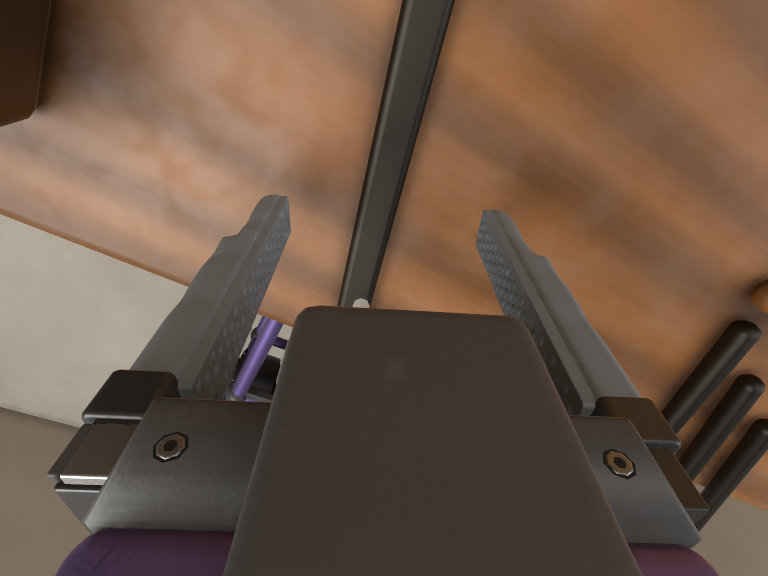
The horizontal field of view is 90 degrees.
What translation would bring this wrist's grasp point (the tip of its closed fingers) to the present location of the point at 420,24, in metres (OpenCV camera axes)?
(0.012, -0.063, -0.030)

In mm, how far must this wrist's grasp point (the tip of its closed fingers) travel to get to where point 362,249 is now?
27

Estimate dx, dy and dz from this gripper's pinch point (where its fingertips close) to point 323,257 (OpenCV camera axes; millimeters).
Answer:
(-32, 13, 34)

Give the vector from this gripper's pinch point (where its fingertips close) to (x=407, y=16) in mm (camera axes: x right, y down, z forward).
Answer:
(8, -66, -32)

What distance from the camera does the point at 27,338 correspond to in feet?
4.24

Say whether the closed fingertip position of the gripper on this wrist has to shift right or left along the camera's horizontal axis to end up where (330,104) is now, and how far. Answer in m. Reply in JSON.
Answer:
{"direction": "left", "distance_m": 0.023}

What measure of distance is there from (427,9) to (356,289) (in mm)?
123

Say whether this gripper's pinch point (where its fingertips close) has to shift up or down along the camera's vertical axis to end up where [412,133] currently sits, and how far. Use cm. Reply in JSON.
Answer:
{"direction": "up", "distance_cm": 3.4}

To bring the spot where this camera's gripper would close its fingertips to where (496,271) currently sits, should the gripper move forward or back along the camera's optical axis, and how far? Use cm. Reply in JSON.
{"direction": "back", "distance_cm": 2.4}

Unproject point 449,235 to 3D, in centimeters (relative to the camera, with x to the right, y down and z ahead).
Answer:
(3.3, -2.6, 19.3)

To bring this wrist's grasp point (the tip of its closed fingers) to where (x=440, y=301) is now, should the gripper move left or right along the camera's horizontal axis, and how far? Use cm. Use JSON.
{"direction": "right", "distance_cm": 3.1}

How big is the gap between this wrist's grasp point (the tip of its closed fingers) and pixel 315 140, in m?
0.05

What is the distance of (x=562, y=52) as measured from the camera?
0.484 feet

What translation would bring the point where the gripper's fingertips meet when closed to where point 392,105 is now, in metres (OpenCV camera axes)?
(0.003, -0.042, -0.015)

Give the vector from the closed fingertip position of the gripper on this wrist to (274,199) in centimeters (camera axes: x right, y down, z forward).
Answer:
(-4.4, -0.6, -1.3)

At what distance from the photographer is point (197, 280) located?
106 millimetres

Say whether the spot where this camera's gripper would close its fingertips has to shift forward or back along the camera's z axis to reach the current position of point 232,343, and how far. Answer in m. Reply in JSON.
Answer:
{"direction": "back", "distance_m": 0.067}

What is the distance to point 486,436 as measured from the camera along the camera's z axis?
0.120 feet
